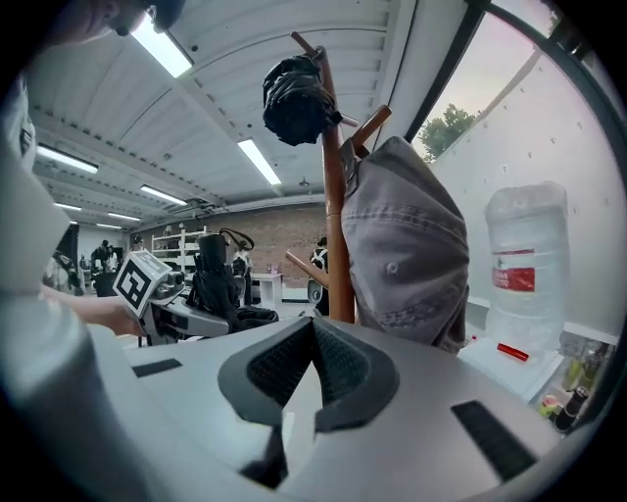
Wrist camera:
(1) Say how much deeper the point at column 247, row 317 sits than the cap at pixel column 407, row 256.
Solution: My estimate is 15.3 cm.
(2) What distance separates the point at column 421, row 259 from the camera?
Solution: 7.6 cm, roughly.
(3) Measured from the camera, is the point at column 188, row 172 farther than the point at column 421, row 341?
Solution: yes
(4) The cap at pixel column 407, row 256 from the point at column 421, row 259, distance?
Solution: About 0.9 cm, straight-line.
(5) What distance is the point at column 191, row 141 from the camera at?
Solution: Depth: 150.6 cm.
